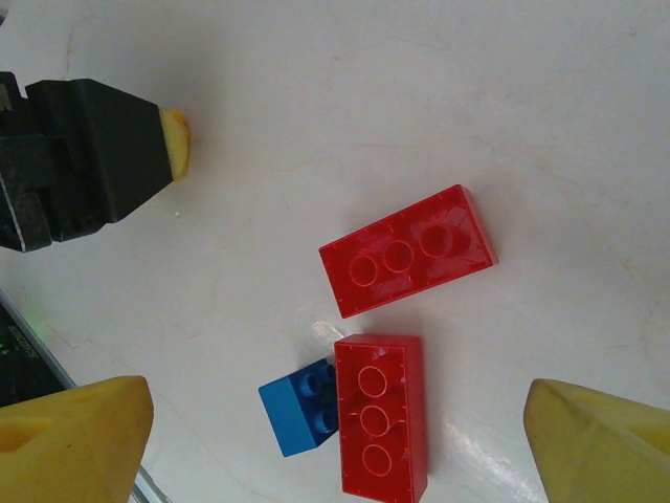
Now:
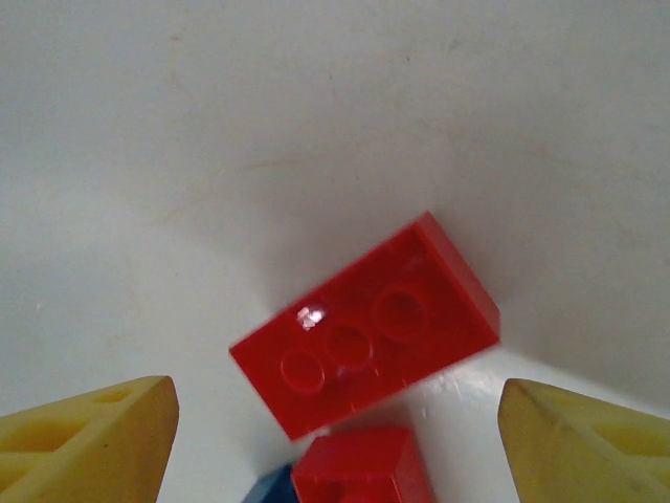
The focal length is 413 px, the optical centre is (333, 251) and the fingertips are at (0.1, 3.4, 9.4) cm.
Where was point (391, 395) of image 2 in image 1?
[417, 293]
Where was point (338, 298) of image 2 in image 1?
[399, 225]
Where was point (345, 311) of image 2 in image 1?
[402, 234]
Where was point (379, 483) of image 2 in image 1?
[393, 355]
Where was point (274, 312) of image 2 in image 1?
[355, 230]
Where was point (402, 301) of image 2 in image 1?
[439, 232]
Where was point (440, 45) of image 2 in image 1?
[499, 94]
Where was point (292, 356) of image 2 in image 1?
[359, 260]
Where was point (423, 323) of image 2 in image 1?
[448, 248]
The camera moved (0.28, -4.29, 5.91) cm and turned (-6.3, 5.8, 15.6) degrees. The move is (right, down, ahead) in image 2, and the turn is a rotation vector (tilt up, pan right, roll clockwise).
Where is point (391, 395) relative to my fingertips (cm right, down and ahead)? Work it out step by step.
Match in image 1: (417, 293)
Lens distortion: small
Corrected for the turn = (417, 293) rotated by (6.3, -5.8, -15.6) degrees = (376, 230)
Shift in y = 230 - 395 = -165 px
Pixels from centre = 230 - 251 = -21 px
Depth = (focal length × move down - pixels from centre × move ahead) / shift = (413 × (-4.29) - (-21) × 5.91) / (-165) = (-1771.77 - (-124.11)) / (-165) = -1647.66 / (-165) = 10.0 cm
Right of the camera = (x - centre x) × depth / focal length = (391 - 333) × 10.0 / 413 = 1.4 cm
Down from the camera = (y - centre y) × depth / focal length = (395 - 251) × 10.0 / 413 = 3.5 cm
Offset = (right, down, depth) - fingertips = (1.4, 3.5, 10.0) - (0.1, 3.4, 9.4) = (1.3, 0.1, 0.6) cm
Between the fingers? yes
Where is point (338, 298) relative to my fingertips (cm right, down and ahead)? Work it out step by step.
Match in image 1: (399, 225)
Lens distortion: small
Corrected for the turn = (399, 225) rotated by (6.3, -5.8, -15.6) degrees = (342, 169)
Shift in y = 169 - 298 = -129 px
Pixels from centre = 169 - 251 = -82 px
Depth = (focal length × move down - pixels from centre × move ahead) / shift = (413 × (-4.29) - (-82) × 5.91) / (-129) = (-1771.77 - (-484.62)) / (-129) = -1287.15 / (-129) = 10.0 cm
Right of the camera = (x - centre x) × depth / focal length = (338 - 333) × 10.0 / 413 = 0.1 cm
Down from the camera = (y - centre y) × depth / focal length = (298 - 251) × 10.0 / 413 = 1.1 cm
Offset = (right, down, depth) - fingertips = (0.1, 1.1, 10.0) - (0.1, 3.4, 9.4) = (0.0, -2.3, 0.6) cm
Between the fingers? maybe
